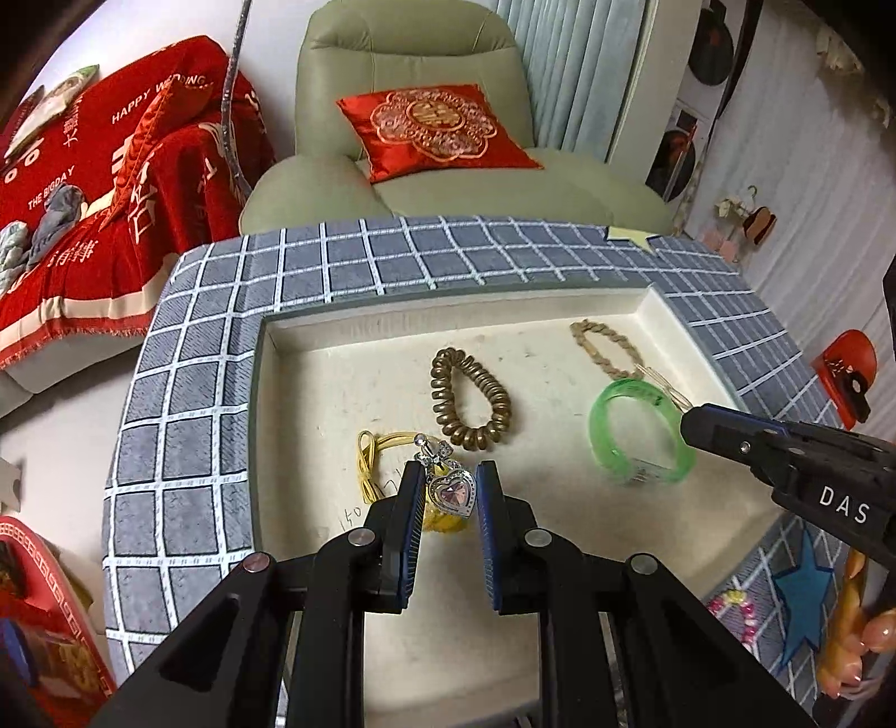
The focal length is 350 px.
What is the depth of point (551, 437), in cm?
18.4
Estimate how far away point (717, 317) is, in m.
0.302
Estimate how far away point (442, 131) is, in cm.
64.0
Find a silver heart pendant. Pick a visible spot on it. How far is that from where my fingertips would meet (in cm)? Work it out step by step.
Where the fingertips would meet: at (451, 473), depth ≈ 13.1 cm
Silver heart pendant: at (452, 494), depth ≈ 12.7 cm
Forward = object depth - fingertip depth = 12.7 - 13.1 = -0.4 cm
Right of the fingertips ≈ 0.1 cm
Down from the fingertips ≈ 0.8 cm
Total distance = √(forward² + right² + down²) = √((-0.4)² + 0.1² + 0.8²) = 0.9 cm
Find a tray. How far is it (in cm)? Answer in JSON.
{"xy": [334, 372], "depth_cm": 19.3}
